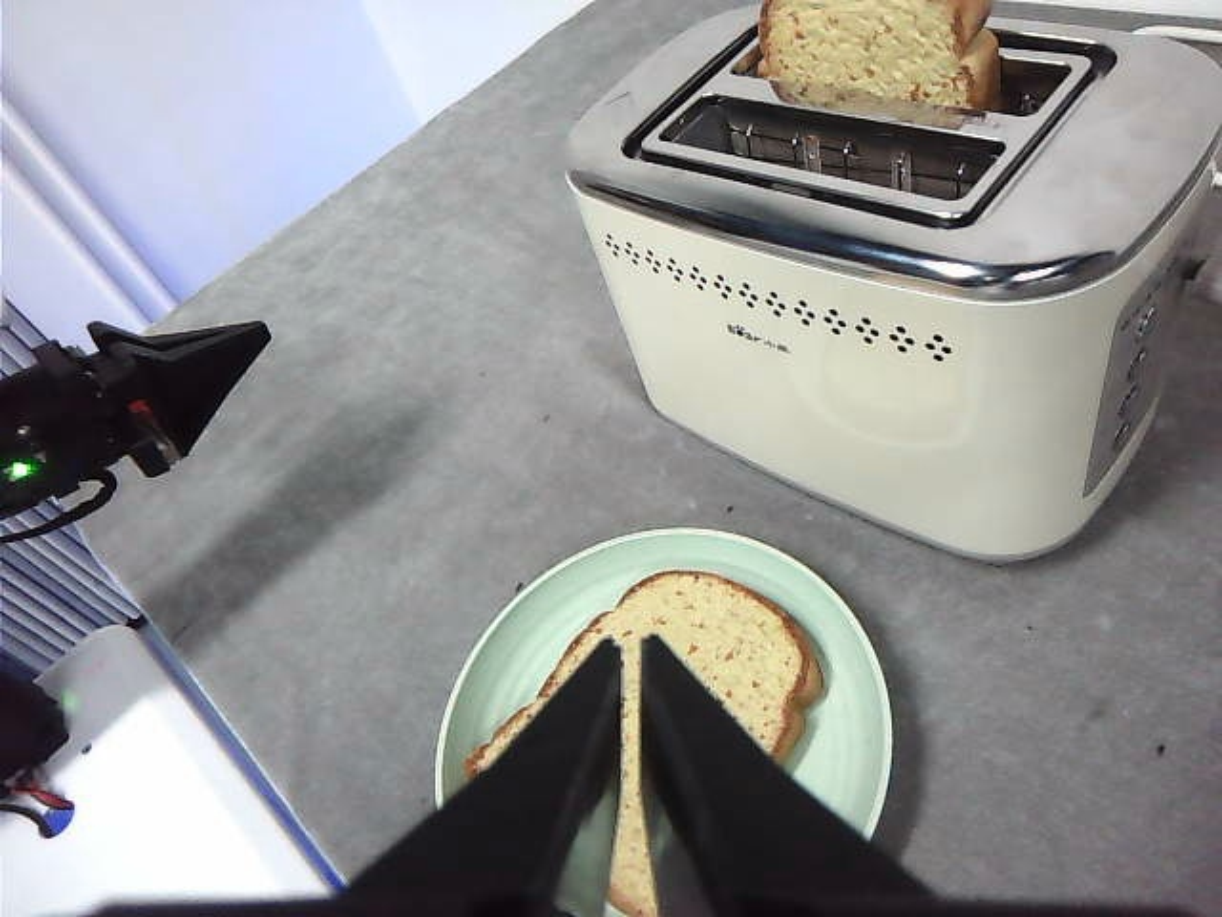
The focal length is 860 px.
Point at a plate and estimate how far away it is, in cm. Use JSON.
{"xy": [842, 755], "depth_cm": 36.2}
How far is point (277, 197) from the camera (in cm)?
129.5
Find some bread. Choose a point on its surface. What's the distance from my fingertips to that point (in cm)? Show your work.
Where the fingertips would meet: at (633, 662), depth ≈ 12.3 cm
Bread: at (829, 52), depth ≈ 37.0 cm
Ahead = object depth - fingertip depth = 37.0 - 12.3 = 24.7 cm
Right of the fingertips ≈ 8.6 cm
Down from the fingertips ≈ -20.2 cm
Straight-line distance = √(ahead² + right² + down²) = √(24.7² + 8.6² + (-20.2)²) = 33.0 cm
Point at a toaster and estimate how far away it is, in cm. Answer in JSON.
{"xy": [905, 304], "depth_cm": 29.7}
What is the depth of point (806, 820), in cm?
7.5
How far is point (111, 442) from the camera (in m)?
0.438
